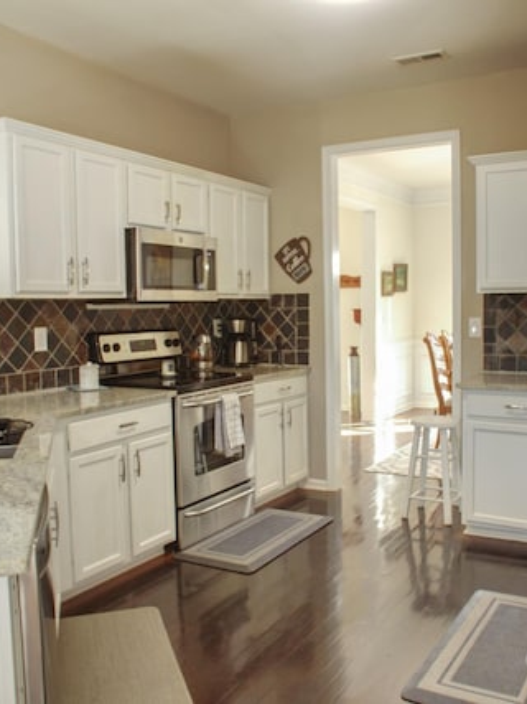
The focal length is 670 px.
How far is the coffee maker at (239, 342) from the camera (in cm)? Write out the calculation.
Endpoints: (240, 318), (238, 367)
Real size ≈ 36.2 cm
Size in the image = sqrt((240 - 238)^2 + (367 - 318)^2) = 49 px
Distance from the camera = focal length * real size / size in the image = 670 * 36.2 / 49 = 495.0 cm
